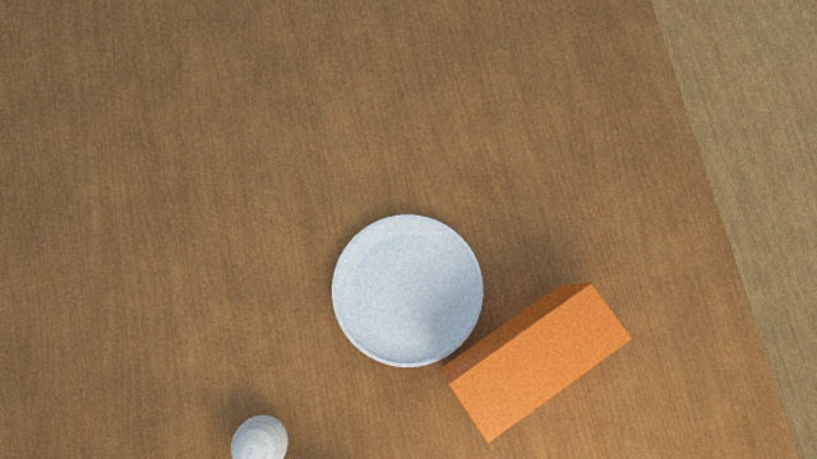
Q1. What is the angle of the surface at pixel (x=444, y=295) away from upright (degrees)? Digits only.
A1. 90

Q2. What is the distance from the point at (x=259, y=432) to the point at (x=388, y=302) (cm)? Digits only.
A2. 18.7

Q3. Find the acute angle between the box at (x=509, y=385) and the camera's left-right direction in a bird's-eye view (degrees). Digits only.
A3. 34

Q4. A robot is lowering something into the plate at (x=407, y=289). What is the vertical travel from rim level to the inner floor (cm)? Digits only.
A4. 1.1

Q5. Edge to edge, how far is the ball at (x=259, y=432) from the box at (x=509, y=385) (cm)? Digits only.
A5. 17.7

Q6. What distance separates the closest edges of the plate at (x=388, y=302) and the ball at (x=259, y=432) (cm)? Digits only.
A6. 11.0

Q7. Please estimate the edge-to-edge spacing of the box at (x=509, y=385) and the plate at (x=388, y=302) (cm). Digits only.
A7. 0.9

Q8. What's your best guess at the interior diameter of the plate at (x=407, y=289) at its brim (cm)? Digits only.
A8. 16.4

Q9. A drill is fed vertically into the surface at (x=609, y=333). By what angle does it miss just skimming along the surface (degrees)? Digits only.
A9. 90

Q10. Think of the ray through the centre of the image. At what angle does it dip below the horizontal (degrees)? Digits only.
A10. 81

